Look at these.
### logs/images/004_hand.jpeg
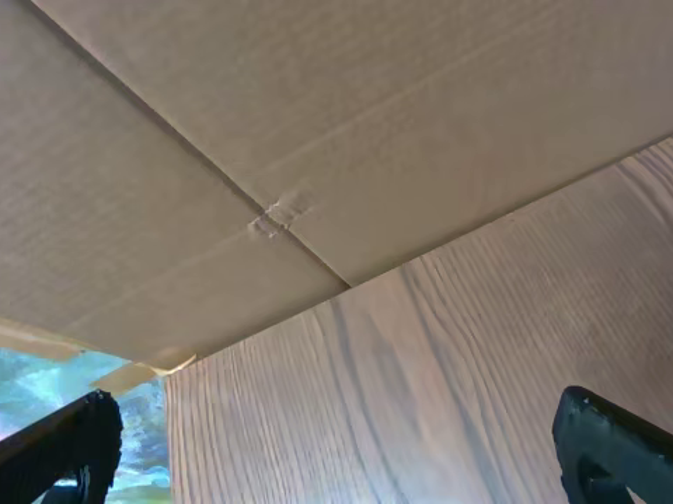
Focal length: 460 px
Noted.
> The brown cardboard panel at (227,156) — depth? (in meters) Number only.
0.244
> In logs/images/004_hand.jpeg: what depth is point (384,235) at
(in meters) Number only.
0.352
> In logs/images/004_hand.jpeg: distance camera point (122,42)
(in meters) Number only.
0.181
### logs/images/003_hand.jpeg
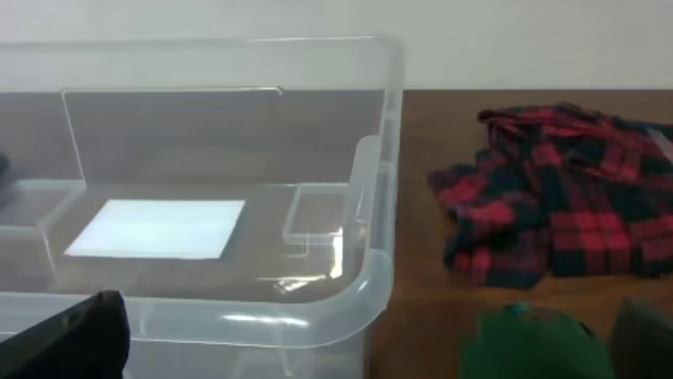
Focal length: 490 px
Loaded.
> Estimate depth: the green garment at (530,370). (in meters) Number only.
0.262
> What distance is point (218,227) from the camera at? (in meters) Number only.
0.390
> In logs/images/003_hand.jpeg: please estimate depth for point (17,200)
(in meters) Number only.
0.451
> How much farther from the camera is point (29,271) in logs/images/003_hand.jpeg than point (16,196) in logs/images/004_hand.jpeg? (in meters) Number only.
0.141
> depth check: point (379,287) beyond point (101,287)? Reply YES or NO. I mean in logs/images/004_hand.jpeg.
YES
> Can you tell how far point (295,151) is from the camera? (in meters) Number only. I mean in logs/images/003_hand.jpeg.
0.407
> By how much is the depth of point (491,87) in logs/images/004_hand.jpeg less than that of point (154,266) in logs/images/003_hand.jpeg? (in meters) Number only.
0.107
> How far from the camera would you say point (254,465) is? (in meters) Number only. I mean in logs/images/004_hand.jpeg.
0.368
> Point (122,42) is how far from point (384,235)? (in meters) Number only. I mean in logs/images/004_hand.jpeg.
0.223
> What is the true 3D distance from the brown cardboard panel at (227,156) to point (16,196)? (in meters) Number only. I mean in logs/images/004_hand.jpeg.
0.111
